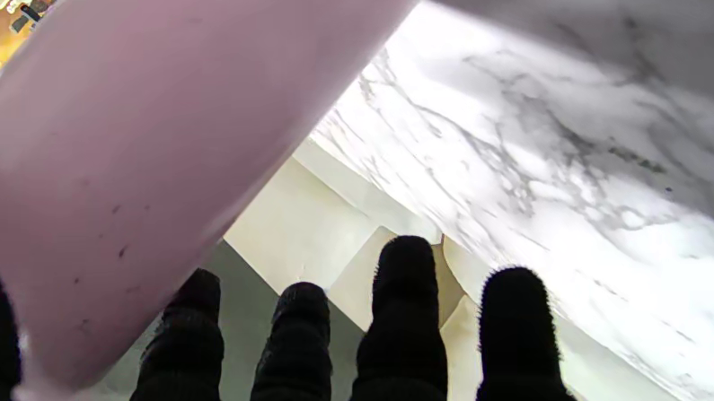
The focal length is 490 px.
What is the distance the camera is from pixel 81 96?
0.247 feet

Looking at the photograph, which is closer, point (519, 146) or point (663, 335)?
point (519, 146)

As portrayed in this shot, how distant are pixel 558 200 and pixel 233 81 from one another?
161mm

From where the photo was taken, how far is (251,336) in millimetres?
599

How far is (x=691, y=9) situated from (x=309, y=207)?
0.556 m

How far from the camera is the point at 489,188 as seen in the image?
256mm

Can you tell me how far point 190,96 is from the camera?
0.081 m

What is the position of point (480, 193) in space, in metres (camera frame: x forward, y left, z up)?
(0.274, -0.064, 0.004)

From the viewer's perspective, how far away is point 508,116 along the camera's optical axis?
0.174 meters

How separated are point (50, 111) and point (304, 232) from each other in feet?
1.818

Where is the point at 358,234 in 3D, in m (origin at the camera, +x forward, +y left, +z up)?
(0.614, 0.000, -0.041)

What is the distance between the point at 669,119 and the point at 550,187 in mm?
82

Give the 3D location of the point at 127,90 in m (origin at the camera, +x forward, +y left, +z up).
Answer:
(0.077, 0.039, 0.019)

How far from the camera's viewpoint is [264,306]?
1.991 feet

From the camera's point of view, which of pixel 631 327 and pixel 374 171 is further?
pixel 374 171

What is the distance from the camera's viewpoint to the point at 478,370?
0.551 meters

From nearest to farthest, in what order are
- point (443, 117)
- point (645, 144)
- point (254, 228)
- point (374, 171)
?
point (645, 144) < point (443, 117) < point (374, 171) < point (254, 228)

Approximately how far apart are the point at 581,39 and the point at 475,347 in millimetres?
486

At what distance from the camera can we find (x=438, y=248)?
59.1 centimetres

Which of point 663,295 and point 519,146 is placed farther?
point 663,295

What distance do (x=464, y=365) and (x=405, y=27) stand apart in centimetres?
46.2

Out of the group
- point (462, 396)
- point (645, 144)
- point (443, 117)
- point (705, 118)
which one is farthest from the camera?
point (462, 396)

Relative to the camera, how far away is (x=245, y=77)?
0.277 feet
